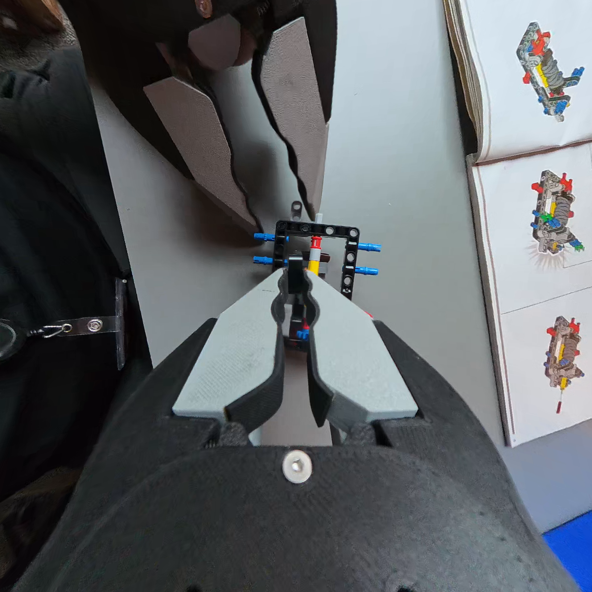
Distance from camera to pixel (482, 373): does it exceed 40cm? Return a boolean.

False

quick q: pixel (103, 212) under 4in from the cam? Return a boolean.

False

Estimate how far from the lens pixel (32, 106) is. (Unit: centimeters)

25.2cm.

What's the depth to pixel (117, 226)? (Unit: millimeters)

272mm.

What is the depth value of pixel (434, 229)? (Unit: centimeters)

21.0cm.

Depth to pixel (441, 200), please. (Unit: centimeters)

20.8cm.

